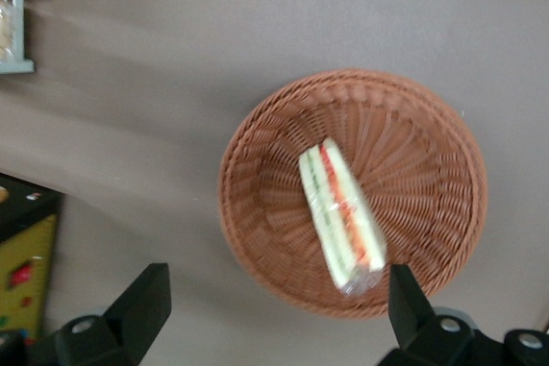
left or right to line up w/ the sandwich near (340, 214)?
Right

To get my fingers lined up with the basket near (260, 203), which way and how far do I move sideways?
4.8 cm left

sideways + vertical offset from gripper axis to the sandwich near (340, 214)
4.3 cm right, 4.6 cm down

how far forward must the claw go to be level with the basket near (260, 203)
28.9 cm

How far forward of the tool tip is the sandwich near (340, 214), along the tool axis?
20.2 cm

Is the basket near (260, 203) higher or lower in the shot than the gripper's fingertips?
Higher

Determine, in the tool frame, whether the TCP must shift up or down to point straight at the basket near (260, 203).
Down

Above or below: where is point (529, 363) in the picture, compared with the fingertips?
Below

